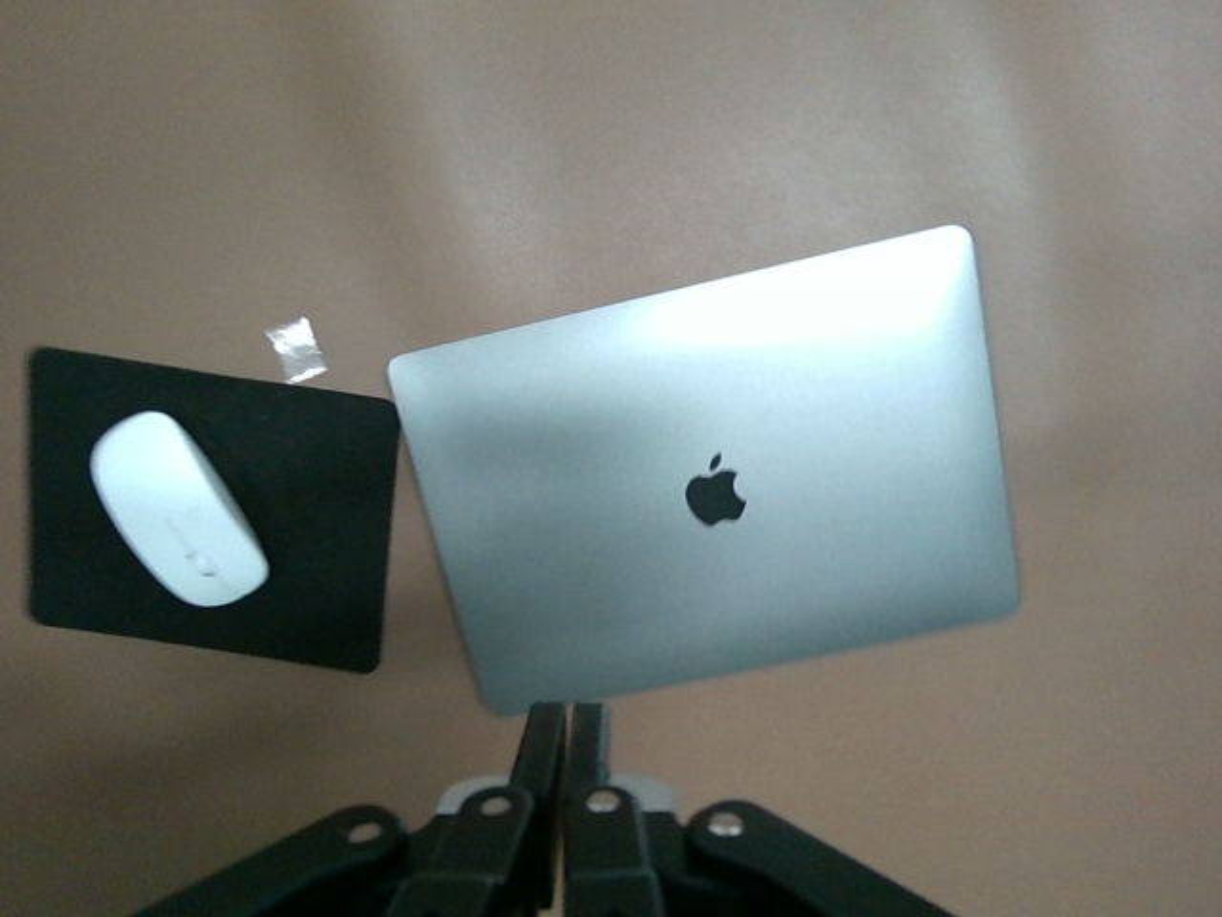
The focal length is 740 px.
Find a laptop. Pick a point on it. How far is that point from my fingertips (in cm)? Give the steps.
Where the fingertips would meet: pixel (570, 746), depth ~ 16.4 cm
Laptop: pixel (711, 478), depth ~ 39.4 cm
Ahead = object depth - fingertip depth = 39.4 - 16.4 = 23.0 cm
Right of the fingertips ~ 6.0 cm
Down from the fingertips ~ -5.6 cm
Distance = sqrt(ahead**2 + right**2 + down**2) = sqrt(23.0**2 + 6.0**2 + (-5.6)**2) = 24.4 cm
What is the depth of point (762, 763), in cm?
43.1
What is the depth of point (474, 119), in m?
0.367
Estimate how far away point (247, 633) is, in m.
0.424
